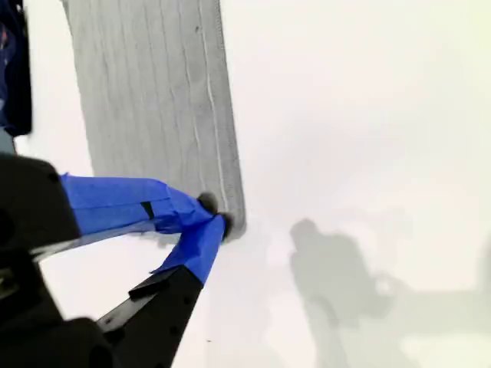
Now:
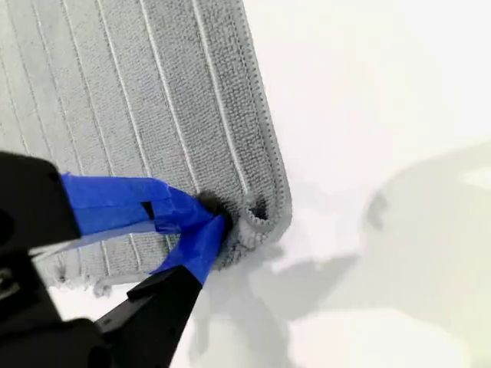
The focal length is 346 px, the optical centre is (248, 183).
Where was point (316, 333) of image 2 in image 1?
out of view
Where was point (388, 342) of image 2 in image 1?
out of view
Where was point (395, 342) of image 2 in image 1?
out of view
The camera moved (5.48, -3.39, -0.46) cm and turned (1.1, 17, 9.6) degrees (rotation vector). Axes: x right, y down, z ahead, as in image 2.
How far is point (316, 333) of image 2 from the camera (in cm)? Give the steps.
Match in image 1: out of view, so can't triangulate
Depth: about 12.9 cm
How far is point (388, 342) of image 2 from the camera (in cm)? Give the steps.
Match in image 1: out of view, so can't triangulate
Depth: about 11.6 cm
